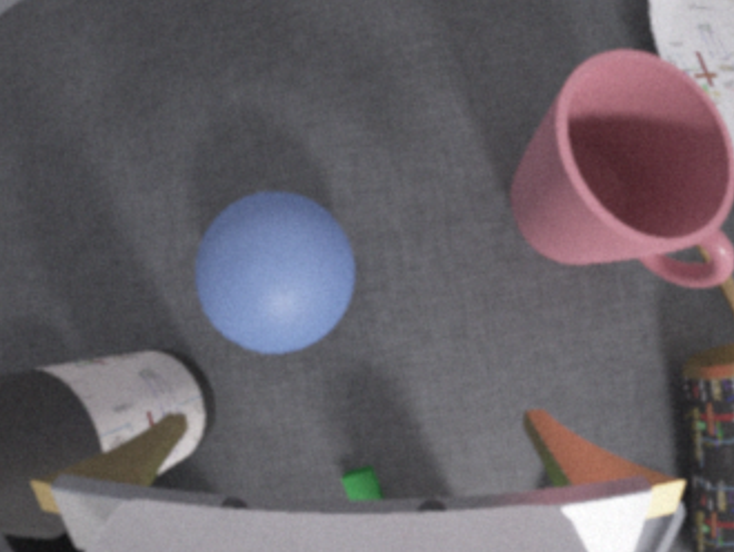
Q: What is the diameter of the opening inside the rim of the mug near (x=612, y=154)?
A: roughly 6.4 centimetres
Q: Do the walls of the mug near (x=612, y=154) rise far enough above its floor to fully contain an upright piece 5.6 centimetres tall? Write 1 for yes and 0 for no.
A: 1
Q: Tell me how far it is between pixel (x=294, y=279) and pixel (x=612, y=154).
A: roughly 16.1 centimetres
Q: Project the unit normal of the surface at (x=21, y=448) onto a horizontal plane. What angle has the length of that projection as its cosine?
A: roughly 26 deg
